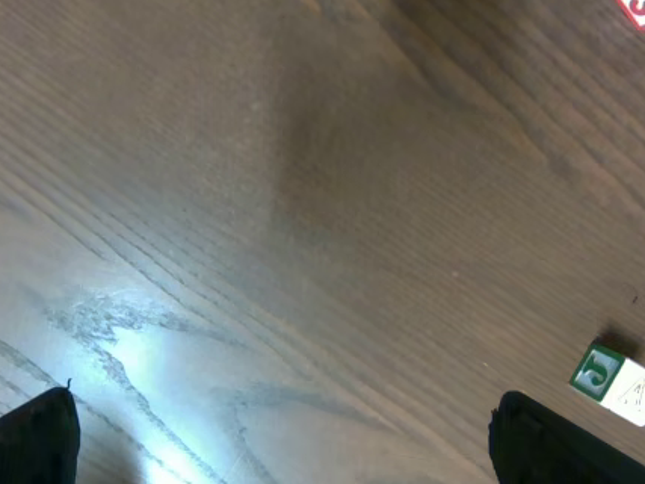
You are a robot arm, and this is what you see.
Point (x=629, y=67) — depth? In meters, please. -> 0.302 meters
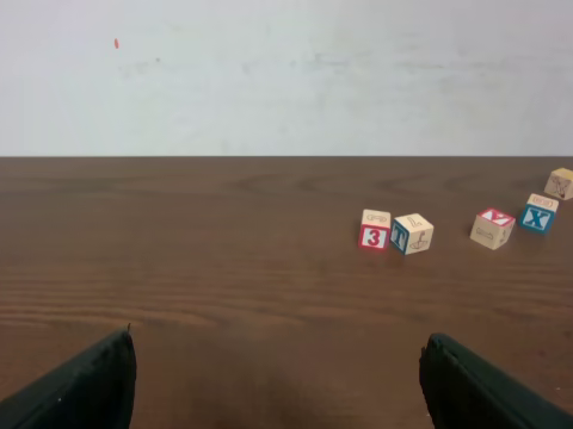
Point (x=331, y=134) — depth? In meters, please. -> 0.584 meters
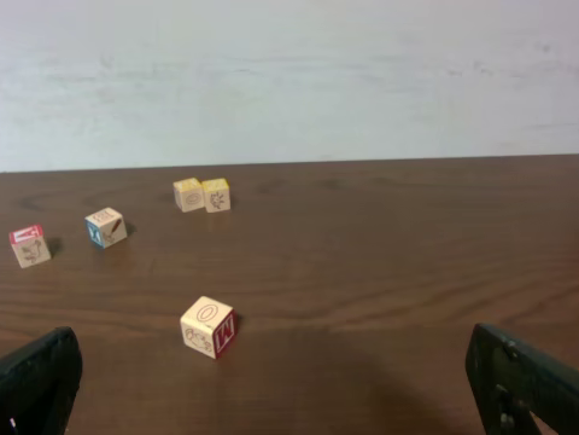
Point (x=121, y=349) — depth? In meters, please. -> 0.300 meters
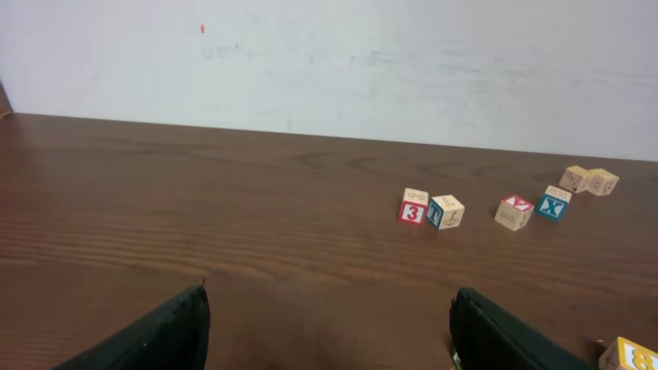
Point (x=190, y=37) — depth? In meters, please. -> 0.520 meters
